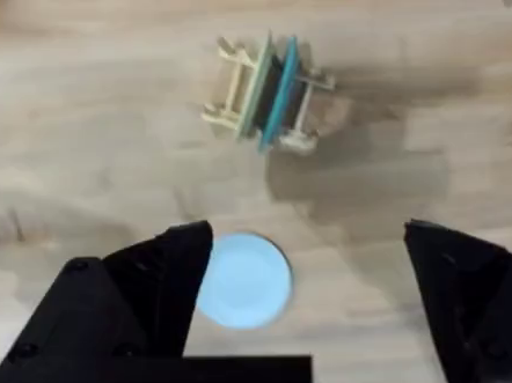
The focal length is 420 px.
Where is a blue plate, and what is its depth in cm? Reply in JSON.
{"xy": [247, 281], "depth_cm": 48.9}
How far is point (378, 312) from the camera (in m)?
0.497
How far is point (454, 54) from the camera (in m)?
0.454
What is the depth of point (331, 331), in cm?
50.1
